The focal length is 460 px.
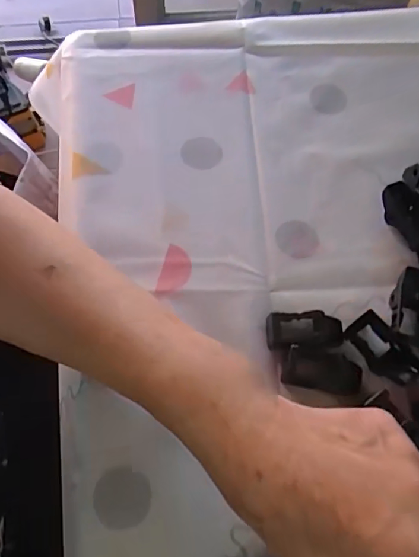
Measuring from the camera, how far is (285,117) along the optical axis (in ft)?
1.25

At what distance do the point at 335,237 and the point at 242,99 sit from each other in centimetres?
14.5

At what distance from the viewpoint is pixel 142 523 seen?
0.847 feet

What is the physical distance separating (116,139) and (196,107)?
0.07m

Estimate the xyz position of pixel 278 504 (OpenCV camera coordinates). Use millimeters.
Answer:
(29, 96, 196)

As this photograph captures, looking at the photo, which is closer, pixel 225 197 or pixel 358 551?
pixel 358 551

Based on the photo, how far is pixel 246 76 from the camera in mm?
393

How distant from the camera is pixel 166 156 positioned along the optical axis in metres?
0.36

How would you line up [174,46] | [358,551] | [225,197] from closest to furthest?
[358,551] < [225,197] < [174,46]

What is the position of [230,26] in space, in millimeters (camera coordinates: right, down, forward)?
(19, -229, 414)

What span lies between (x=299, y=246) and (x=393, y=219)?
73 mm

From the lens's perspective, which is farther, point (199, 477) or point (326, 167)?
point (326, 167)

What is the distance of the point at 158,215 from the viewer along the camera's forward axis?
342 mm

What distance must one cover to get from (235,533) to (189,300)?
0.467 feet

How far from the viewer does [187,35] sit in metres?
0.41

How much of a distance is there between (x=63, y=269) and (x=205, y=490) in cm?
14.8

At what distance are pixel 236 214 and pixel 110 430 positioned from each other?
0.567ft

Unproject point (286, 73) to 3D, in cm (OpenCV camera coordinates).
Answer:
(6.7, -17.9, 39.7)

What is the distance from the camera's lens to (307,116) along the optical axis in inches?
14.98

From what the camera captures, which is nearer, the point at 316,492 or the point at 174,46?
the point at 316,492

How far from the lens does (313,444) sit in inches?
8.19

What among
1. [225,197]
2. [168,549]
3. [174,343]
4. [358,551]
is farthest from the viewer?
[225,197]

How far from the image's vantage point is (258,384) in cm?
22.7
